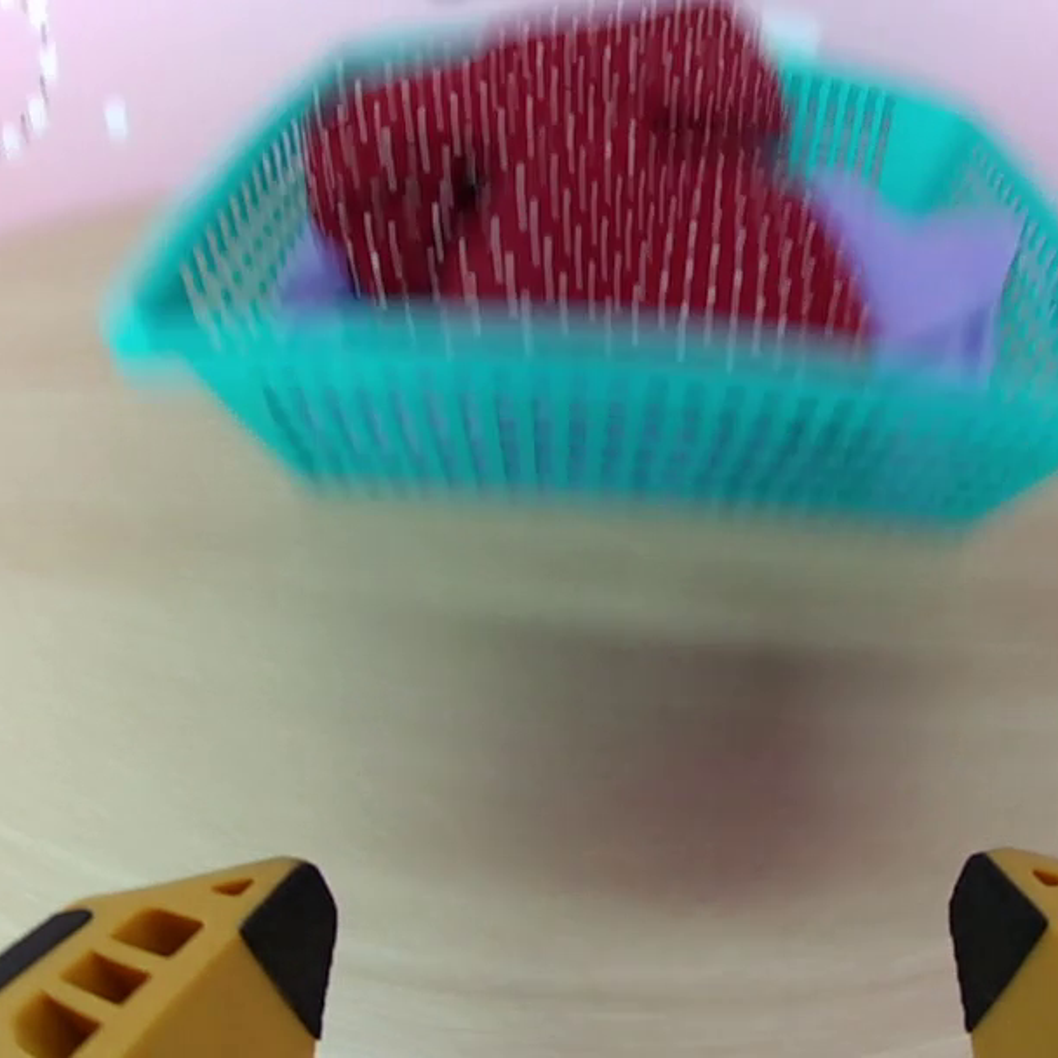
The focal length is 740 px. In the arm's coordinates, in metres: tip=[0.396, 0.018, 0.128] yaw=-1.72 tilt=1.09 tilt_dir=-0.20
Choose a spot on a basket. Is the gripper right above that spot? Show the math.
Basket: pixel (401, 399)
Going straight down, the gripper lands at: (596, 956)
Offset right in the picture: about -0.064 m
Offset up in the picture: about 0.140 m
Picture right, in the arm's axes = (cos(yaw), sin(yaw)) = (cos(-1.72), sin(-1.72)) = (-0.149, -0.989)
Picture up, in the arm's axes = (-sin(yaw), cos(yaw)) = (0.989, -0.149)
Move = offset right * picture right + offset up * picture up = -0.064 * (-0.149, -0.989) + 0.140 * (0.989, -0.149) = (0.148, 0.042) m
Goal = tip + move = (0.396, 0.018) + (0.148, 0.042) = (0.544, 0.060) m
Length of the move = sqrt(0.148^2 + 0.042^2) = 0.154 m
Lined up (within 0.02 m)? 0.154 >= 0.02, so no
